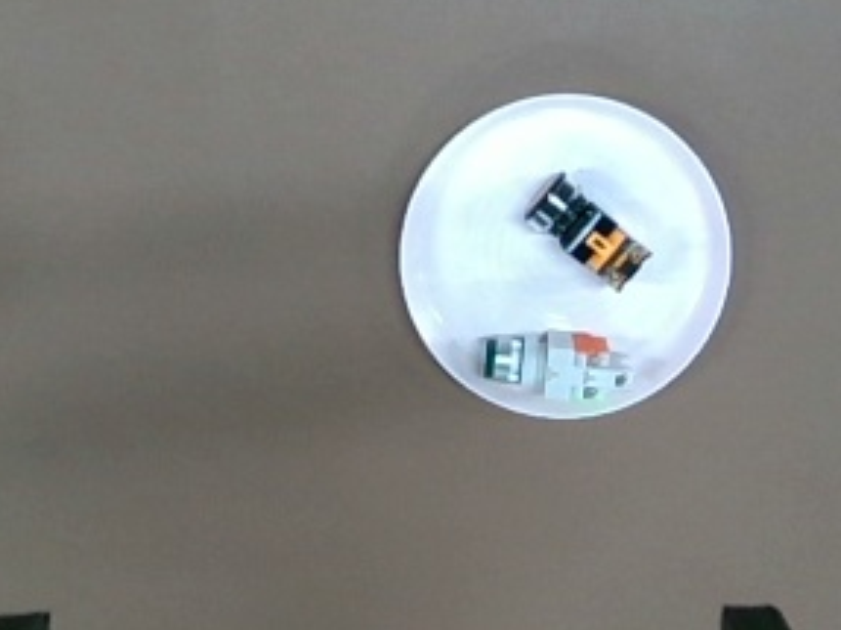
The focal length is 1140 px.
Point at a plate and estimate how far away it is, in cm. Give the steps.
Position in the image: (484, 273)
Edge pixels: (399, 256), (731, 256)
Apparent span = 731 - 399 = 332 px
Real span: about 18.6 cm
Depth = focal length * real span / apparent span = 1140 * 18.6 / 332 = 63.9 cm
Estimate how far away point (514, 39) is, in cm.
63.3
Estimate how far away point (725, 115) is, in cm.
63.5
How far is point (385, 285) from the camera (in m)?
0.657
